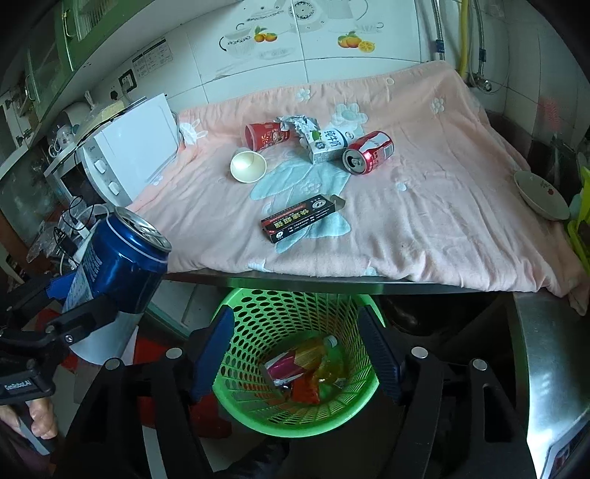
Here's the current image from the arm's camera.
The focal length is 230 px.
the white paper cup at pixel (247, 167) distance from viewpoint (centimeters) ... 44.3
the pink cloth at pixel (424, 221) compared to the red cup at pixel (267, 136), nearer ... pink cloth
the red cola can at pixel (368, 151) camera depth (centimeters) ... 37.2
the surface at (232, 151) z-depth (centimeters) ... 59.6
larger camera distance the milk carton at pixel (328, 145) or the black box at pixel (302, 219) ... milk carton
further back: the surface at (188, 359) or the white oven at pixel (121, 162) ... white oven at pixel (121, 162)
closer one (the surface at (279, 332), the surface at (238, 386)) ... surface at (238, 386)
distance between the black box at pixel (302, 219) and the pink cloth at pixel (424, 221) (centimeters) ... 19.2
